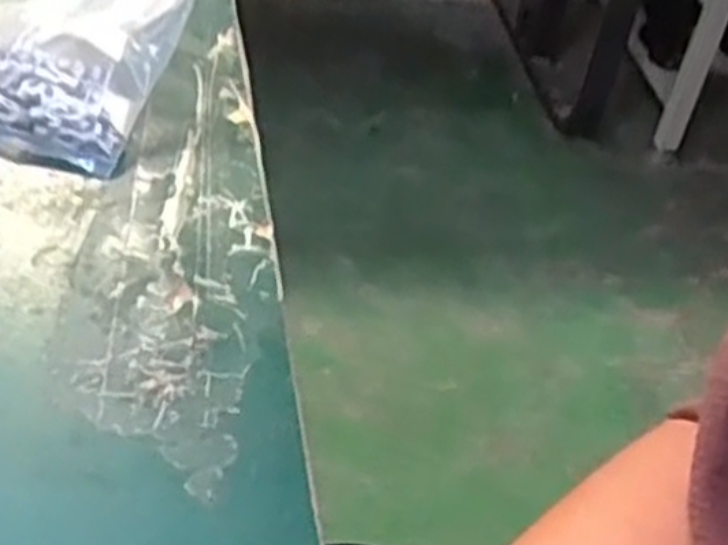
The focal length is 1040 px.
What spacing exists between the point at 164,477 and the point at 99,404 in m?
0.05

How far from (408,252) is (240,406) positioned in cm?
129.9

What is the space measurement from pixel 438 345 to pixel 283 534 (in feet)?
4.07

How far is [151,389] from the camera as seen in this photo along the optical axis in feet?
1.37

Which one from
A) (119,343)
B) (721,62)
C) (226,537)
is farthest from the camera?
(721,62)

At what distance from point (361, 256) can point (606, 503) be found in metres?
1.35

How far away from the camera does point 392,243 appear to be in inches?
67.26

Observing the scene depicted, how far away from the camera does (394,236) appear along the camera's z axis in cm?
172.2

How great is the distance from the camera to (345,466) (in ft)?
4.14

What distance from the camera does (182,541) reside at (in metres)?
0.36

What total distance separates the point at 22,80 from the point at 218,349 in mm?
216

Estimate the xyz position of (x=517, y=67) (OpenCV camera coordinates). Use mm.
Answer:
(298, -396, 2077)

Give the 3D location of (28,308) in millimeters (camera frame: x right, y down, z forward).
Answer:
(-147, 16, 447)

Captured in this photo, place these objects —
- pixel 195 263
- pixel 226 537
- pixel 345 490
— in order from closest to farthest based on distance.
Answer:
pixel 226 537 < pixel 195 263 < pixel 345 490

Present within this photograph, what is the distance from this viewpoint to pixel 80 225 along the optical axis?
49.6cm

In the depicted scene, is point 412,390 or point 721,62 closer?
point 412,390

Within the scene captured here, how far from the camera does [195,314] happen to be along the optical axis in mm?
455

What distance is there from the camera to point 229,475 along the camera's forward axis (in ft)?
1.27

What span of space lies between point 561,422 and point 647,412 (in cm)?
17.1

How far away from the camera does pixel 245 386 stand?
0.42 metres

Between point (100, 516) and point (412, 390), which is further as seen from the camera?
point (412, 390)

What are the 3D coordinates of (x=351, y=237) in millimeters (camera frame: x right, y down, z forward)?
(-22, -55, 1693)
